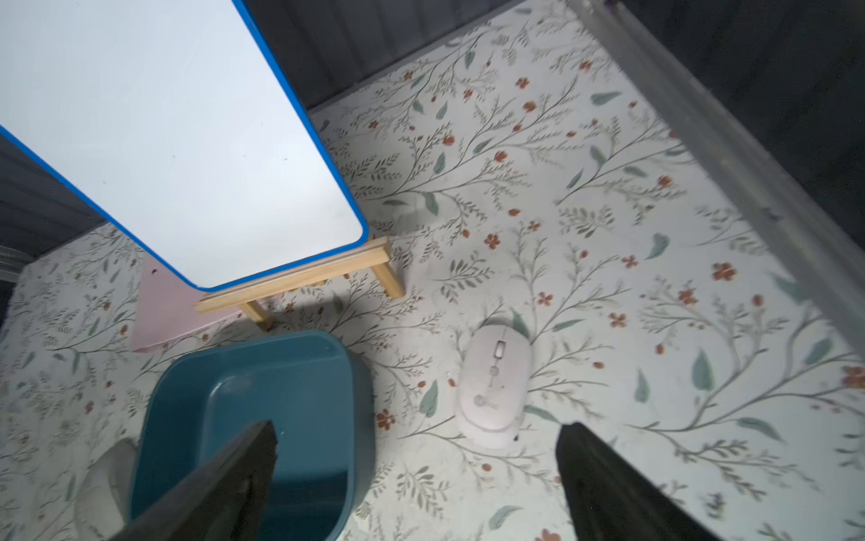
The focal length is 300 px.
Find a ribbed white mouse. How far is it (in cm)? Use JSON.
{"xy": [497, 365], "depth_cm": 27.0}
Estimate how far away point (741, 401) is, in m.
0.233
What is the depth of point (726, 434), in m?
0.229
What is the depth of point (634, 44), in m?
0.405
